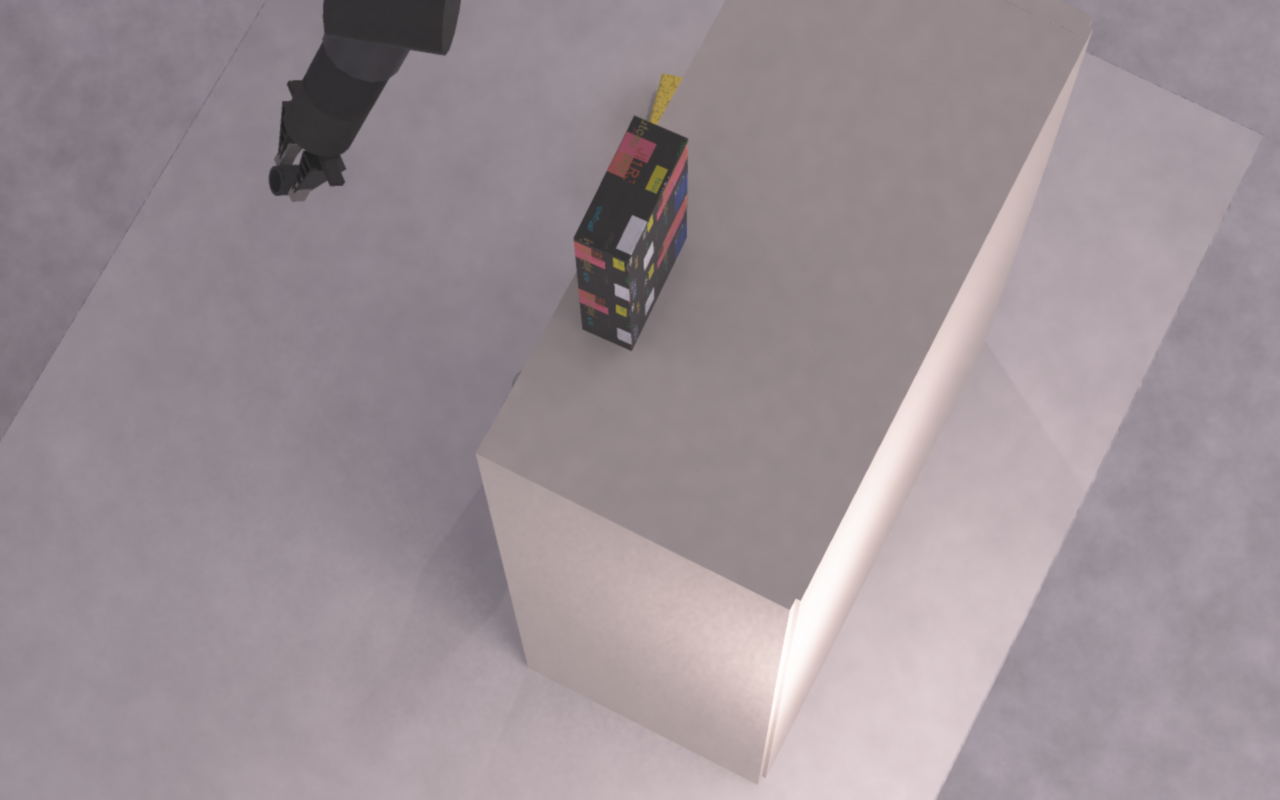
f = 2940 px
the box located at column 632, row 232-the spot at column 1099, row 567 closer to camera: the box located at column 632, row 232
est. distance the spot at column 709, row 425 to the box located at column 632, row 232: 0.21 metres
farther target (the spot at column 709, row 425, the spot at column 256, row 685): the spot at column 256, row 685
